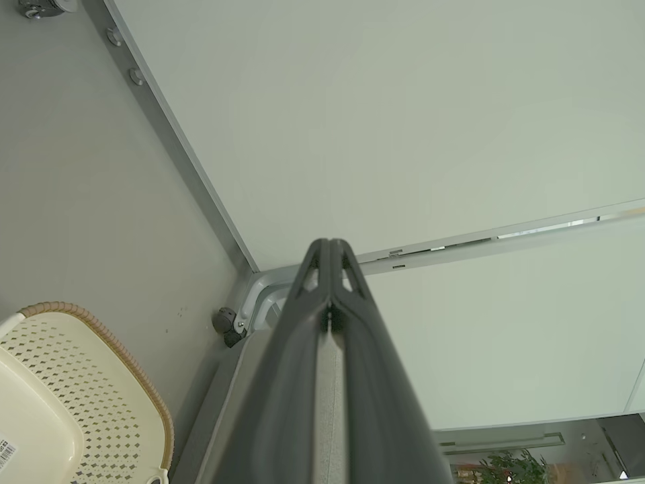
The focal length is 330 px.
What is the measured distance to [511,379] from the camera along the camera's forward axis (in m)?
1.186

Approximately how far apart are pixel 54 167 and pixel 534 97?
0.883m

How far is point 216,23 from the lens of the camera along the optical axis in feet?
1.975

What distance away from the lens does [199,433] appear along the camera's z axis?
62.7 centimetres

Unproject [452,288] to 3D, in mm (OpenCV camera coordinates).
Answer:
(376, 133, 955)

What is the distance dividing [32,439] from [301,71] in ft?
2.389

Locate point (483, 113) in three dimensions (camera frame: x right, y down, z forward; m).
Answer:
(0.331, -0.263, 0.665)

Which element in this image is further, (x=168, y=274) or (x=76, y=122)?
(x=168, y=274)

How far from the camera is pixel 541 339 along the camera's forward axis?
3.442 feet

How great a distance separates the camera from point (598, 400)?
1.226m

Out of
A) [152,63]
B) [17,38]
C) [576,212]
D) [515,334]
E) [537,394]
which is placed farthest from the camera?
[537,394]

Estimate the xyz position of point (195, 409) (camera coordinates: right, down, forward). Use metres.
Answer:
(-0.278, 0.368, 0.721)

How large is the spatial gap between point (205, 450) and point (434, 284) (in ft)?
2.267

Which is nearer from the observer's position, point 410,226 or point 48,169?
point 48,169

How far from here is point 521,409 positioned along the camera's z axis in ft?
4.244

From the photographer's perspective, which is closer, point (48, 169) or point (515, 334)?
point (48, 169)

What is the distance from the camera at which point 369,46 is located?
607 mm

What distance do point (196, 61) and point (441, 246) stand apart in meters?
0.725

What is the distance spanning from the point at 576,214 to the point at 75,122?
3.578ft

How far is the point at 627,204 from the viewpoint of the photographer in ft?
2.477

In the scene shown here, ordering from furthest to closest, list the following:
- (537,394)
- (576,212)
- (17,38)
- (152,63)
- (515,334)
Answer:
(537,394)
(515,334)
(576,212)
(152,63)
(17,38)

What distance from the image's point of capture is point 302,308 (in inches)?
3.07

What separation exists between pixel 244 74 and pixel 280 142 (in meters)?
0.156
